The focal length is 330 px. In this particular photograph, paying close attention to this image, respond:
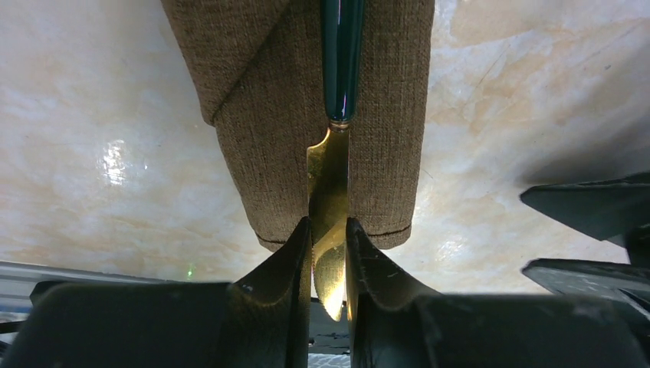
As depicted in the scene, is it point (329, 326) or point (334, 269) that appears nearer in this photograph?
point (334, 269)

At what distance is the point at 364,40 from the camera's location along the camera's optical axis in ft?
0.33

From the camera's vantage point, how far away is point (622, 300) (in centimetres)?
15.3

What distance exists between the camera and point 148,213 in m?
0.19

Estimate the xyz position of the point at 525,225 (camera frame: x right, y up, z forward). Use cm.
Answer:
(13.8, -2.9, 23.2)

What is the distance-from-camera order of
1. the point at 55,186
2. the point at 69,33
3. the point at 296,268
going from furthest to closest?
the point at 55,186 → the point at 69,33 → the point at 296,268

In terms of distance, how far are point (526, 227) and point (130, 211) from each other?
25.9cm

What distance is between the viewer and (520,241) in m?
0.25

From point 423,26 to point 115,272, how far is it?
25.0cm

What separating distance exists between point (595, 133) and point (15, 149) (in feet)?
0.94

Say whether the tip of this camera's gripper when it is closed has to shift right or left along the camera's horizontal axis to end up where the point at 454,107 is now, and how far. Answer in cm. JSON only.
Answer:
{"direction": "right", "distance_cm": 5.8}

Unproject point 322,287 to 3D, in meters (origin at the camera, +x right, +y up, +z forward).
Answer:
(-0.003, -0.043, 0.138)

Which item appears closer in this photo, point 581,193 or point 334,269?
point 334,269

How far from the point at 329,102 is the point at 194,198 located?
0.11 metres

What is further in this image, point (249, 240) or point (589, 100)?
point (249, 240)

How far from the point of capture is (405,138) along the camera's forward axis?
0.13 metres

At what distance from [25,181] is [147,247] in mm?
74

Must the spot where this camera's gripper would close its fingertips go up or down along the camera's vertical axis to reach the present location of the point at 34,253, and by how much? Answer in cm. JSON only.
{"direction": "down", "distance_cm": 2.5}

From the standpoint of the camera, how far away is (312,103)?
0.381 ft

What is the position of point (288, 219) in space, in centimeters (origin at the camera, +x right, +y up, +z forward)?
(-2.0, -1.7, 15.9)

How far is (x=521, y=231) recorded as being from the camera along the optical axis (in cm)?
23.7

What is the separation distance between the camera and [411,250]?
24.4 centimetres

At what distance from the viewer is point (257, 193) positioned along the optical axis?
14.7 cm

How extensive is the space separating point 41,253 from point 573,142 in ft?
1.07

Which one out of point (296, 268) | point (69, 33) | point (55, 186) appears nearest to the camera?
point (296, 268)

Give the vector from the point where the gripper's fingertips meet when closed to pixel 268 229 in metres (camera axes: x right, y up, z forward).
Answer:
(-0.032, -0.004, 0.021)

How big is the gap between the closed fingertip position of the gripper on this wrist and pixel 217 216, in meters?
0.08
